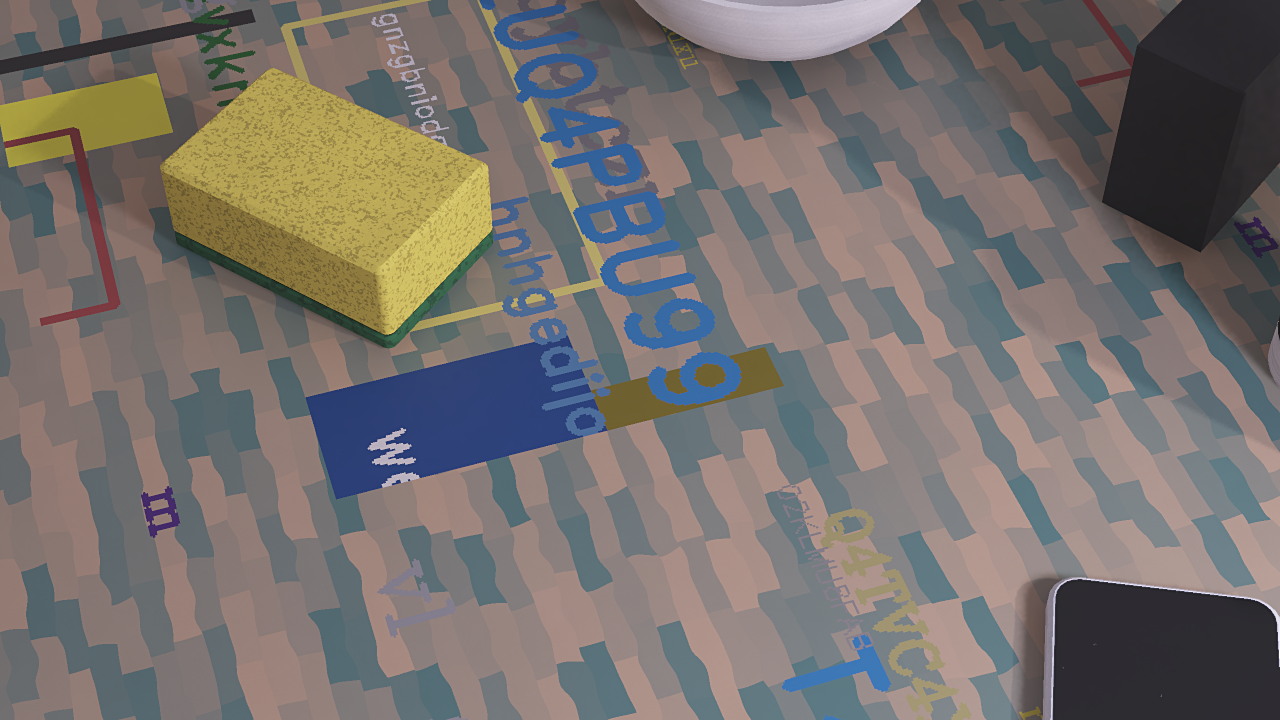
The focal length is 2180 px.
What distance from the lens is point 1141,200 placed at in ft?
2.524

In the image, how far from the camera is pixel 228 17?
851 millimetres

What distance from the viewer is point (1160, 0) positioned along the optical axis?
859mm

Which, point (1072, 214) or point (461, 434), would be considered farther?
point (1072, 214)

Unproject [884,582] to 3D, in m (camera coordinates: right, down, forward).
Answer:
(0.075, 0.069, 0.673)

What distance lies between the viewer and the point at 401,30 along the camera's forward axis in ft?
2.776

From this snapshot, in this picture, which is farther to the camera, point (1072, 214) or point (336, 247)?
point (1072, 214)

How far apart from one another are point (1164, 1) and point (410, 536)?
1.255 ft

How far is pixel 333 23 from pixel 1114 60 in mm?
302

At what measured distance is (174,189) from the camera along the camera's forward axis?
744 mm

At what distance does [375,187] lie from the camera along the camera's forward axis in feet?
2.403

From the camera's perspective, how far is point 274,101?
2.496ft

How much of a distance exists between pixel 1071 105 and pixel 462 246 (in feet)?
0.788

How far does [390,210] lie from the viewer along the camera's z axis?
0.725 meters

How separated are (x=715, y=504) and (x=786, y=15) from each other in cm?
18.8

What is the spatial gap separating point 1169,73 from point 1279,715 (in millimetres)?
220

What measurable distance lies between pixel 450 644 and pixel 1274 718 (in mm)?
243

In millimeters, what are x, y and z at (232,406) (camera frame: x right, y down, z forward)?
(-134, 15, 720)

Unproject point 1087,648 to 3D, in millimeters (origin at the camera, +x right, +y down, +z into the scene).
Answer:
(133, 86, 647)

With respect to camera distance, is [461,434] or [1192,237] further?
[1192,237]

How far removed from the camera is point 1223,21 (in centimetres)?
73.5
